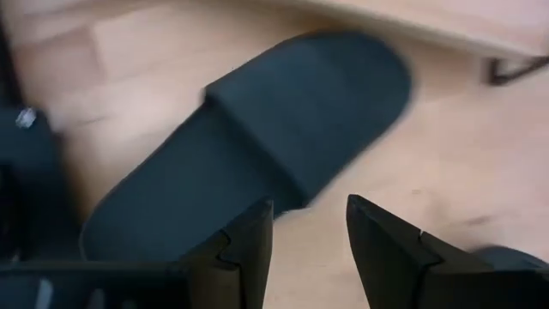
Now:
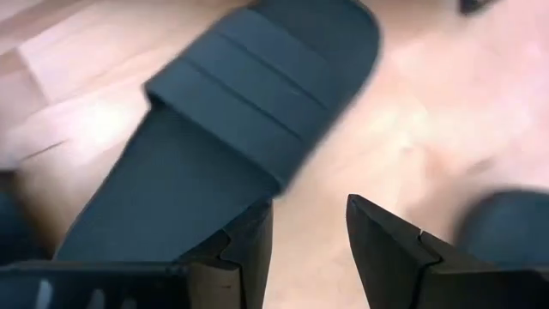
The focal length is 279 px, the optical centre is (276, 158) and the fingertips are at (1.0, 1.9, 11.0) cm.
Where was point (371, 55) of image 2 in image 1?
[401, 100]
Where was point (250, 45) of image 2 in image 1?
[301, 72]
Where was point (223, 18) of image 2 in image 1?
[282, 44]
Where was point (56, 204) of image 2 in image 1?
[90, 175]
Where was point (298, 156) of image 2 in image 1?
[327, 179]
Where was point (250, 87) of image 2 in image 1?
[294, 108]
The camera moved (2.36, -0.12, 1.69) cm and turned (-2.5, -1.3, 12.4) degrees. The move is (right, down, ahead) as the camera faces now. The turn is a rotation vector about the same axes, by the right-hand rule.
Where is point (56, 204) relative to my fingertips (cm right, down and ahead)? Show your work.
In image 1: (90, 175)
Lens distortion: small
Corrected for the turn = (90, 175) rotated by (2.5, 1.3, -12.4) degrees = (106, 201)
Shift in x = 106 - 56 = 50 px
Pixels from centre = 106 - 276 = -170 px
Depth = (focal length * move right - pixels from centre * move ahead) / shift = (279 * 2.36 - (-170) * 1.69) / 50 = (658.44 - (-287.3)) / 50 = 945.74 / 50 = 18.9 cm
Right of the camera: about -15.2 cm
Down from the camera: about 3.2 cm
Offset = (right, down, depth) - fingertips = (-15.2, 3.2, 18.9) - (1.0, 1.9, 11.0) = (-16.2, 1.3, 7.9) cm
Would the fingertips close on that exact spot? no
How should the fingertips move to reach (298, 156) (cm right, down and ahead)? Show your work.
In image 1: (327, 179)
Lens distortion: small
Corrected for the turn = (327, 179) rotated by (2.5, 1.3, -12.4) degrees = (335, 155)
Shift in x = 335 - 298 = 37 px
Pixels from centre = 335 - 276 = 59 px
Depth = (focal length * move right - pixels from centre * move ahead) / shift = (279 * 2.36 - 59 * 1.69) / 37 = (658.44 - 99.71) / 37 = 558.73 / 37 = 15.1 cm
Right of the camera = (x - centre x) * depth / focal length = (298 - 276) * 15.1 / 279 = 1.2 cm
Down from the camera = (y - centre y) * depth / focal length = (156 - 158) * 15.1 / 279 = -0.1 cm
Offset = (right, down, depth) - fingertips = (1.2, -0.1, 15.1) - (1.0, 1.9, 11.0) = (0.2, -2.0, 4.1) cm
Would the fingertips close on that exact spot? no
